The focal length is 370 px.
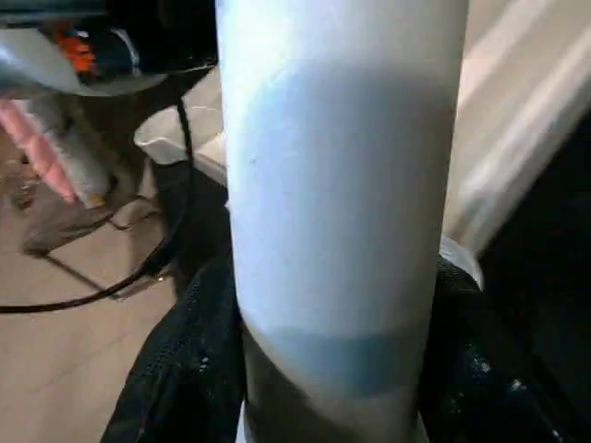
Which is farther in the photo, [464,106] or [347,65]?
[464,106]

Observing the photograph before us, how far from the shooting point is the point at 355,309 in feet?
0.206

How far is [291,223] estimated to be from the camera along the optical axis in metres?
0.059

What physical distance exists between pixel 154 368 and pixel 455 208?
0.190m

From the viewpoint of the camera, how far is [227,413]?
71mm

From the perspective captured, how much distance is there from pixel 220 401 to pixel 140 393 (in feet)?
0.053

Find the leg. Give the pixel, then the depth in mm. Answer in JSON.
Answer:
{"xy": [342, 185], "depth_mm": 56}

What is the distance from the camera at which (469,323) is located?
68 millimetres

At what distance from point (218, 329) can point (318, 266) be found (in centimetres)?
2.3

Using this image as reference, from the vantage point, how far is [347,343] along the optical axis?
65 millimetres

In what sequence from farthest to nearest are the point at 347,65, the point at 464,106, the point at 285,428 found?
the point at 464,106 → the point at 285,428 → the point at 347,65

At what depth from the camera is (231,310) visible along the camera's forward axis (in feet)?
0.234

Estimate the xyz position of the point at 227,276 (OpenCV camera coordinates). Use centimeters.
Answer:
(-1.5, 1.1, 7.9)

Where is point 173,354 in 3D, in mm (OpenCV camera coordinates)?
(-21, 22, 62)

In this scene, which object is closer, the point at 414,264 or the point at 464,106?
the point at 414,264

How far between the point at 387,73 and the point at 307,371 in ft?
0.175

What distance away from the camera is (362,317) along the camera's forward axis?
0.064 m

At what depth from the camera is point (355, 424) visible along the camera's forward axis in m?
0.074
